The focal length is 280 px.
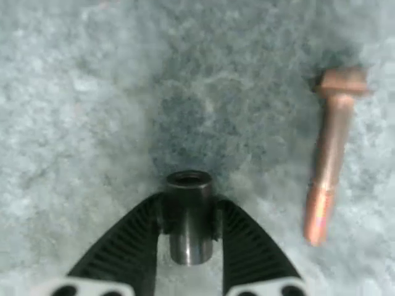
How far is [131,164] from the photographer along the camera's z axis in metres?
0.110

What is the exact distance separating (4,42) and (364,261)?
169 millimetres

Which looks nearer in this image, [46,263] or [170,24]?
[170,24]

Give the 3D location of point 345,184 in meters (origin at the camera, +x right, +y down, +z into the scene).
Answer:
(0.058, 0.015, 0.116)

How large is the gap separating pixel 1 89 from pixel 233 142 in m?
0.087

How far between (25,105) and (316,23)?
0.108 m

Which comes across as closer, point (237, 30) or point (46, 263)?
point (237, 30)

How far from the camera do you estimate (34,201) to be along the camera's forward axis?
0.371ft

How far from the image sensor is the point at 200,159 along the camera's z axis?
0.110 meters

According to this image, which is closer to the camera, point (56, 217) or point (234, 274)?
point (234, 274)

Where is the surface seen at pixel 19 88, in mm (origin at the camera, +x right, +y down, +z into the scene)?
(-66, -21, 100)

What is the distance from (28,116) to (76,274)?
0.061 meters

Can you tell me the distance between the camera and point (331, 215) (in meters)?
0.120

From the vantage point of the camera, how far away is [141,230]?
9.7 centimetres

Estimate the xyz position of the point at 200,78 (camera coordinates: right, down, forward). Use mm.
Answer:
(-2, -26, 101)

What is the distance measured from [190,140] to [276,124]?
0.112 ft

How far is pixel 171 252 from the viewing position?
0.111 m

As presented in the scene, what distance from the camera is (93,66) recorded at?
0.098 meters

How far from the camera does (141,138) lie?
10.7cm

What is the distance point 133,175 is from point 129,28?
0.054 m

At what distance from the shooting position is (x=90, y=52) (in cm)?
9.7
